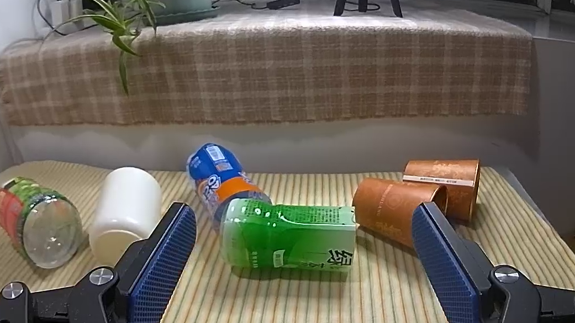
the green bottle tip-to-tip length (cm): 11.4
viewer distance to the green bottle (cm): 27.4
